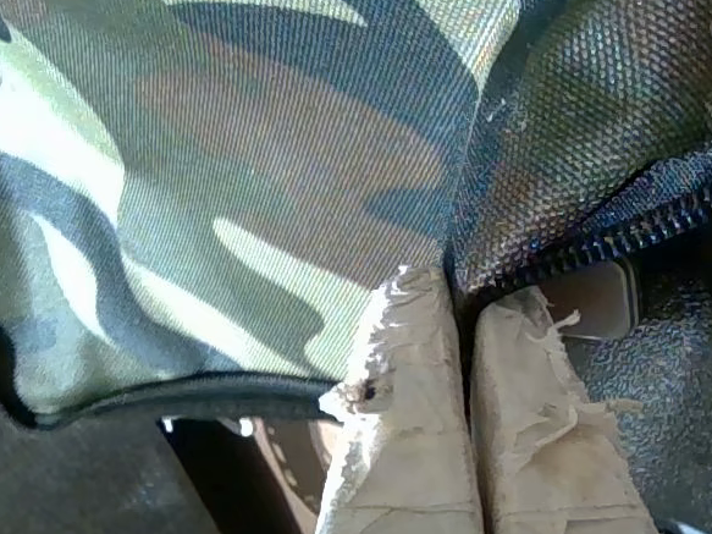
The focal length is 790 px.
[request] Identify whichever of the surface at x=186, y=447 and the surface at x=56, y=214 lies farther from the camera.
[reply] surface at x=186, y=447
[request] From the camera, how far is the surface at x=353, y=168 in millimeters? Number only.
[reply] 181
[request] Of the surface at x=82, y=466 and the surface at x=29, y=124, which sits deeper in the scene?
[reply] surface at x=82, y=466
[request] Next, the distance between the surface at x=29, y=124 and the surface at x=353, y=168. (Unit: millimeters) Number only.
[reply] 104
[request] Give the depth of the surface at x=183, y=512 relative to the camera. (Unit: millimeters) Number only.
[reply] 920
